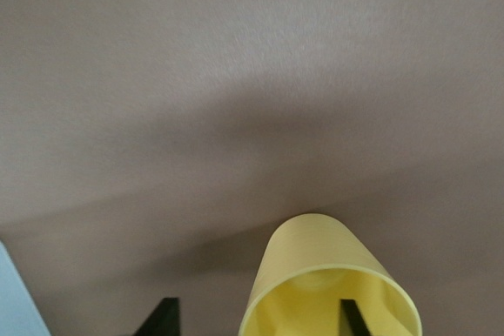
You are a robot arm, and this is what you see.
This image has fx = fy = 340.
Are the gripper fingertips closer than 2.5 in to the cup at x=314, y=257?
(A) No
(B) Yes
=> B
